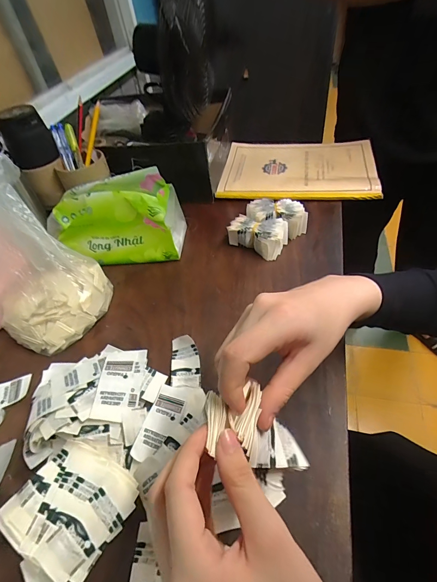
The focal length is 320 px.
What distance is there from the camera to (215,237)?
0.524 m

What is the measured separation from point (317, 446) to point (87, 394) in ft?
0.779

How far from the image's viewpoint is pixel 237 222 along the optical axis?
1.630 feet

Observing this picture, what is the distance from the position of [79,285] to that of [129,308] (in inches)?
2.87

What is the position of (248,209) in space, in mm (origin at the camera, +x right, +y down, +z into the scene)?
(49, -135, 525)

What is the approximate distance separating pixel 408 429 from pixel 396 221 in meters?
0.648

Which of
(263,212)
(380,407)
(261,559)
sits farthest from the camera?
(380,407)

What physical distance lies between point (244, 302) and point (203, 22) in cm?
44.4

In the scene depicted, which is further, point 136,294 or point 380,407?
point 380,407

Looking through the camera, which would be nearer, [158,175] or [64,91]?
[158,175]

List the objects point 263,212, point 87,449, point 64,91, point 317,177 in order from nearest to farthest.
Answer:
point 87,449, point 263,212, point 317,177, point 64,91

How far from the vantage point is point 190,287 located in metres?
0.463

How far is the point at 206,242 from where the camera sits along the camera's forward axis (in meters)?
0.523

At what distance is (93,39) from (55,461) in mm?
1008

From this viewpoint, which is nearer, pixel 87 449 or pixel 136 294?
pixel 87 449

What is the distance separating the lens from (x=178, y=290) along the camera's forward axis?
460 mm

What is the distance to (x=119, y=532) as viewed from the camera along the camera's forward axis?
27.2 cm

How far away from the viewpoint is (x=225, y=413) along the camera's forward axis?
199mm

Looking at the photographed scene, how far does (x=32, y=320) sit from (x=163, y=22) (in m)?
0.456

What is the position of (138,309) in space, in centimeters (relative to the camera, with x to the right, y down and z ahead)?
(-11.1, 2.6, 44.0)

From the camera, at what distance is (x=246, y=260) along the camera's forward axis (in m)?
0.487

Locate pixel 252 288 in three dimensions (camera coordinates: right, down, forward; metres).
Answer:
(0.047, -0.003, 0.448)

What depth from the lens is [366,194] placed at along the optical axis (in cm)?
54.9
